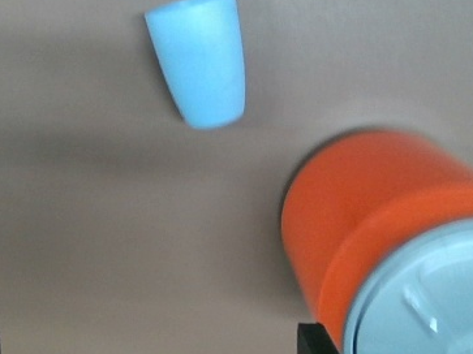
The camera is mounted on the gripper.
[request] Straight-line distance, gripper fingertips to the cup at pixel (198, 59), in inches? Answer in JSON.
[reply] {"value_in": 10.7}
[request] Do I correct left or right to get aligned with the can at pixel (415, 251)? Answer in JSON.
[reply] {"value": "right"}
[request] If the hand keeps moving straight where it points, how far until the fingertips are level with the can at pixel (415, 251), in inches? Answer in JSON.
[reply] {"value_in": 5.1}
